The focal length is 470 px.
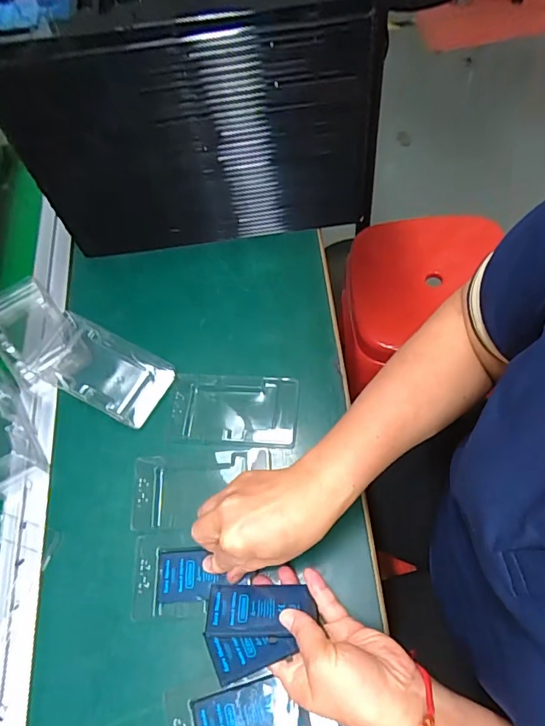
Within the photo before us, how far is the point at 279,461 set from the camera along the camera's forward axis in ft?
1.47

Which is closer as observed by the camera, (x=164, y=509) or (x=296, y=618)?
(x=296, y=618)

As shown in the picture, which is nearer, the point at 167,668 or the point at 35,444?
the point at 167,668

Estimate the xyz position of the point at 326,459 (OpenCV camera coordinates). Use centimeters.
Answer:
(4.3, 7.7, 35.6)

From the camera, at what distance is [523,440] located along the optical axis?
247mm

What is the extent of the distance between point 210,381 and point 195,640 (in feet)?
0.81

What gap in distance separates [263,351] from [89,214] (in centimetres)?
24.3

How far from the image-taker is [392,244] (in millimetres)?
906

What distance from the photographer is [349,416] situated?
384 mm

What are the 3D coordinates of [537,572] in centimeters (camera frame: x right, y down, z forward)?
(14.4, 11.4, 22.9)

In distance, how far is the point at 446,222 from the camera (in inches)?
35.97

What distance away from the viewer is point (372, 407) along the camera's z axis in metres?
0.38

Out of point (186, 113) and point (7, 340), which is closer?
point (186, 113)

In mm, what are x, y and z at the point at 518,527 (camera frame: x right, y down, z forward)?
(140, 94, 244)

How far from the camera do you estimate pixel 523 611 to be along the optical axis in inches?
9.36

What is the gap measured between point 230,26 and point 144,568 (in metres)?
0.45

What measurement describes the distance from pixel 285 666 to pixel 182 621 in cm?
10.4

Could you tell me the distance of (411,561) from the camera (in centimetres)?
56.4

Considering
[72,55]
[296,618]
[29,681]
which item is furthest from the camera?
[72,55]

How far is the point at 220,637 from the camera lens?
1.089 feet

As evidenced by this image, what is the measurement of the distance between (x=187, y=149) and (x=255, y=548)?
1.294ft

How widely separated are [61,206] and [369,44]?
340mm

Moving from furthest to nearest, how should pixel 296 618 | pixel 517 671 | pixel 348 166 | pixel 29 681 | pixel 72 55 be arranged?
pixel 348 166 → pixel 72 55 → pixel 29 681 → pixel 296 618 → pixel 517 671
